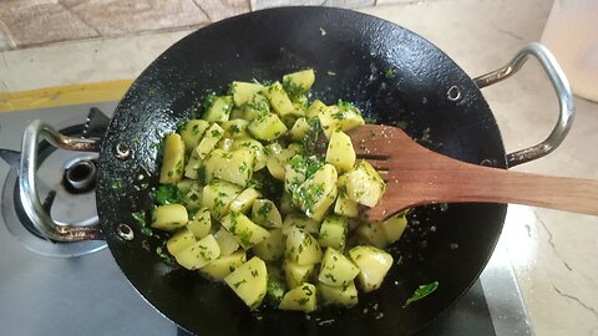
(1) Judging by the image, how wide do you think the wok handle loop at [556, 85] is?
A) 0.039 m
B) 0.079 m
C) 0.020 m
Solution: B
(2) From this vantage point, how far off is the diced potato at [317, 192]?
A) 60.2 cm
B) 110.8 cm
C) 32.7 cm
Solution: A
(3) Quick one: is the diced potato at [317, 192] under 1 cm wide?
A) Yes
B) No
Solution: B
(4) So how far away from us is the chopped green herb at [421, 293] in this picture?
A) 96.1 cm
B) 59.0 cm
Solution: B
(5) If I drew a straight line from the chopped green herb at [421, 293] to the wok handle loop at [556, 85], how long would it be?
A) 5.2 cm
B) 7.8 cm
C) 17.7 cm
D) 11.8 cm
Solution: C
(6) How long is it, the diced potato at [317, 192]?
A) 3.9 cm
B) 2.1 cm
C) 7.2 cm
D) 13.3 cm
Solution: A
